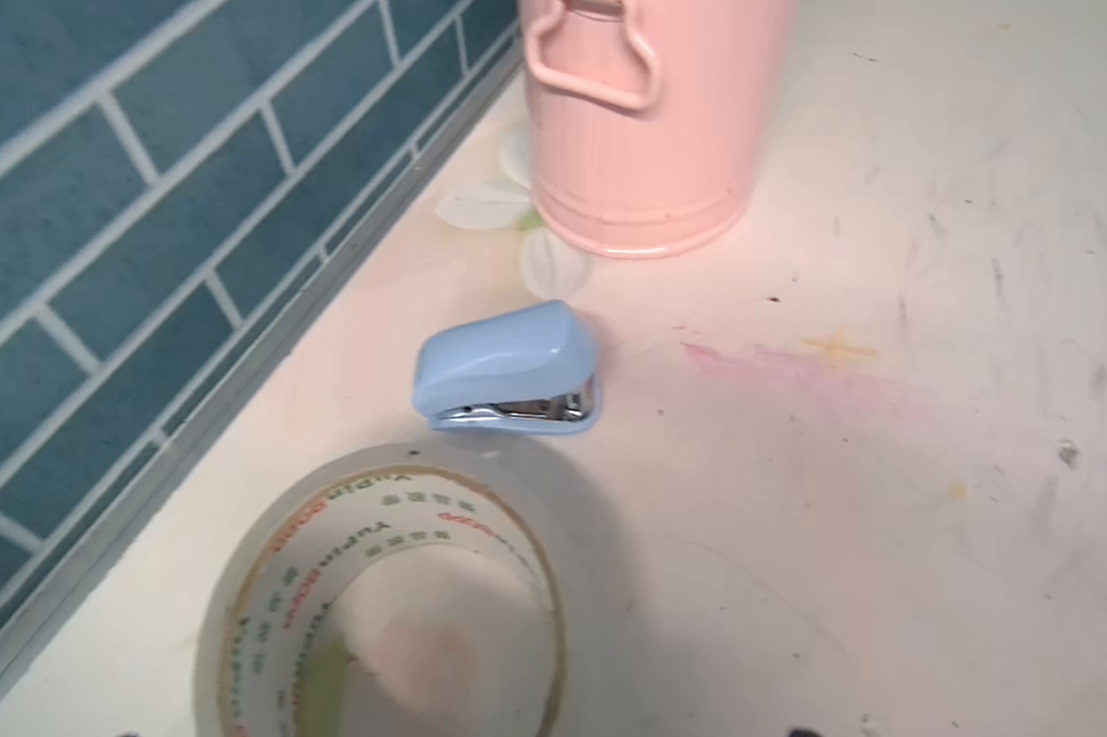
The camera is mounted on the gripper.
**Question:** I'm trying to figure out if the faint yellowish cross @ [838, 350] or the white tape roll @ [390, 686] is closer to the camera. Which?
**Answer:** The closer one is the white tape roll.

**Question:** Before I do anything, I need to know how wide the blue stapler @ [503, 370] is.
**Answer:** I'd put it at 5.8 centimetres.

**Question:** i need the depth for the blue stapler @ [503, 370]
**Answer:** Looks like 19.6 centimetres.

